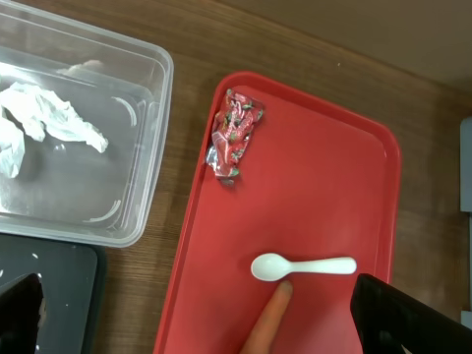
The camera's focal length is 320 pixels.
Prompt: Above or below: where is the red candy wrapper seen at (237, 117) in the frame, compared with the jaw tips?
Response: Above.

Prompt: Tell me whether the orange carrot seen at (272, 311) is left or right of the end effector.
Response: Right.

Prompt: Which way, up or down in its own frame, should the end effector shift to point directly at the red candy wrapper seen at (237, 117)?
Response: Down.

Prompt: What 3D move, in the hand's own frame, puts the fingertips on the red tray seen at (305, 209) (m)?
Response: 0.141 meters right, 0.155 meters down, 0.294 meters forward.

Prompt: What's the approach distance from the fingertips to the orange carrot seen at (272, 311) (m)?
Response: About 0.195 meters.

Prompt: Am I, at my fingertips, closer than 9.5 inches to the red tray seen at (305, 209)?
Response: No.

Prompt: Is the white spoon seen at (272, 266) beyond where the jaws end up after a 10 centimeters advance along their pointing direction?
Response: Yes.

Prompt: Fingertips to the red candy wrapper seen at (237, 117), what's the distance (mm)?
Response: About 330 millimeters.

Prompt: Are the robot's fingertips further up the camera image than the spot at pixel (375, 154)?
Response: No.

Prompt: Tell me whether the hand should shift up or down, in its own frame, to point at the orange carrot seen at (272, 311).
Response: Down.

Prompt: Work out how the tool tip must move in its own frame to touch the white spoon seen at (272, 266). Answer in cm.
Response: 8.8 centimeters right, 19.5 centimeters down, 22.9 centimeters forward.

